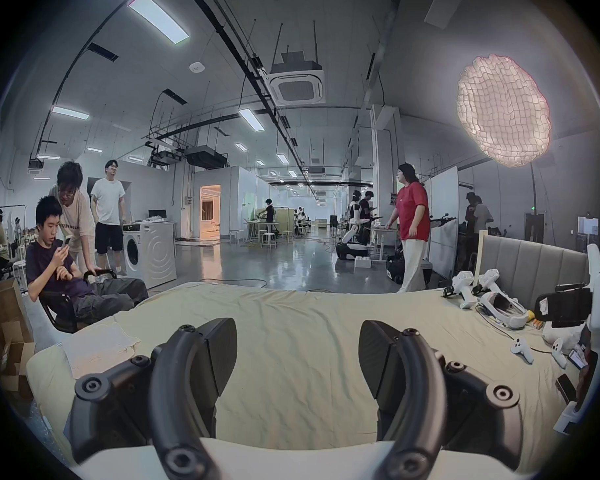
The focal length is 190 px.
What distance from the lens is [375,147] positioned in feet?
18.069

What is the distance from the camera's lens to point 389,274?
8.497ft

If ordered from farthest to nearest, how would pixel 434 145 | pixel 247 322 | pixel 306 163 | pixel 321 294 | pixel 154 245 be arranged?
pixel 306 163
pixel 434 145
pixel 154 245
pixel 321 294
pixel 247 322

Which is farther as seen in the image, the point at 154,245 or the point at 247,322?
the point at 154,245

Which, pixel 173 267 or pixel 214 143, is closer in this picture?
pixel 173 267

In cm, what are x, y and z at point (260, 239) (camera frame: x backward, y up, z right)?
(-611.9, 2.9, -132.0)

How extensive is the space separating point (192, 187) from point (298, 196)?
14.576 ft

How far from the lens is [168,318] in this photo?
0.593m

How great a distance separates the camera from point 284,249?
5.141 metres

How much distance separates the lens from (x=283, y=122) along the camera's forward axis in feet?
20.457

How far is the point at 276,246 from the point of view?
5598 millimetres

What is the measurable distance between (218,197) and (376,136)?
638.8cm

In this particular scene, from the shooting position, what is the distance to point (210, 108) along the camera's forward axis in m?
4.636

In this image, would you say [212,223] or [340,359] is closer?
[340,359]

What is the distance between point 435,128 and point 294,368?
27.037 ft

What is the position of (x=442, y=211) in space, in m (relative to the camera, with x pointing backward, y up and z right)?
(-2.467, 0.483, 2.360)

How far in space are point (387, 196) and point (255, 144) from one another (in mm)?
5519

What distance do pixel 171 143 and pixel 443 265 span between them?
8.843 meters

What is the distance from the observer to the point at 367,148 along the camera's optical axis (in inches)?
245.01

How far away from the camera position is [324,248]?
5433 millimetres

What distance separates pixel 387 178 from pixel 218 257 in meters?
5.459

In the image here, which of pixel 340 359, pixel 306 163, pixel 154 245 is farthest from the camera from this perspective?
pixel 306 163

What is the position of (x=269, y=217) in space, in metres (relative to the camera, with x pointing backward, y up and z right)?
(-6.628, 0.814, -1.107)
